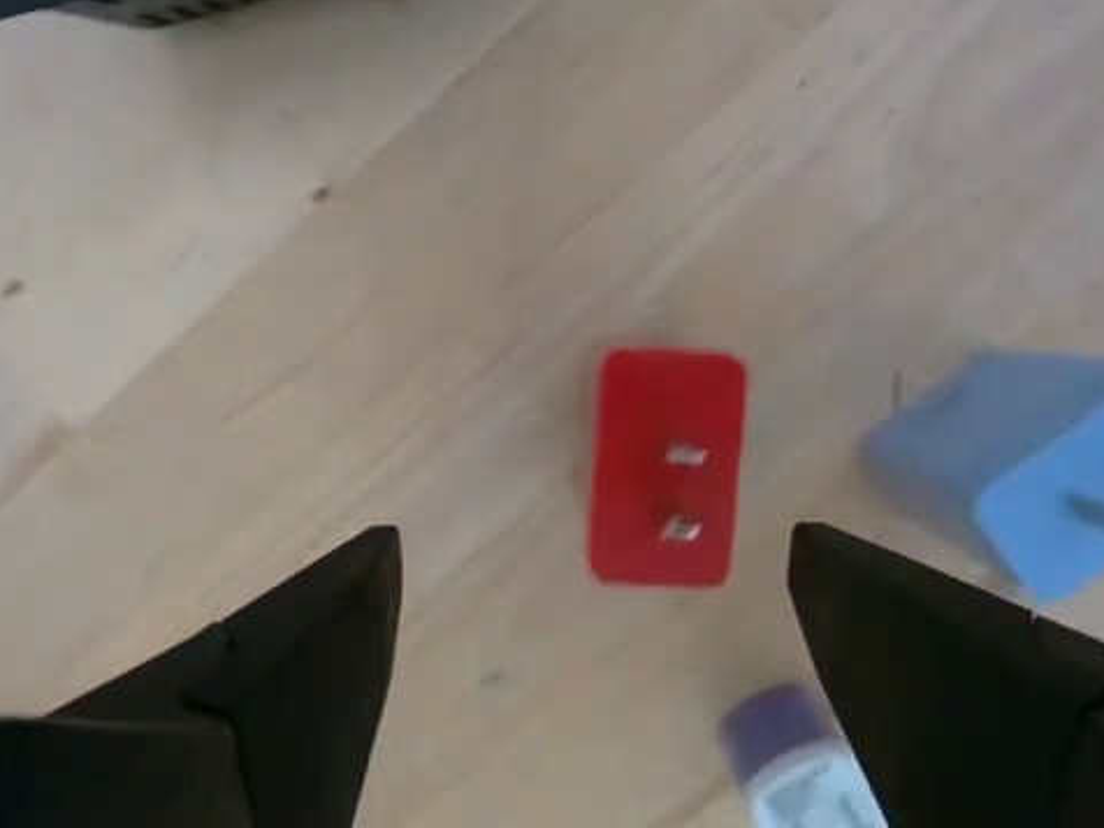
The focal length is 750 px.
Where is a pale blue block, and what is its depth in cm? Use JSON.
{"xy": [1023, 432], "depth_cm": 14.7}
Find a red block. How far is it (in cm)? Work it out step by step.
Position in the image: (669, 430)
Opposite edges: (657, 583), (676, 352)
Apparent span = sqrt((676 - 657)**2 + (583 - 352)**2) = 232 px
Real span ~ 4.3 cm
Depth = focal length * real span / apparent span = 750 * 4.3 / 232 = 13.9 cm
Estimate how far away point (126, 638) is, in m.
0.206
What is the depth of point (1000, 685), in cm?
6.6
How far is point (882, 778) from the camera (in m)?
0.085
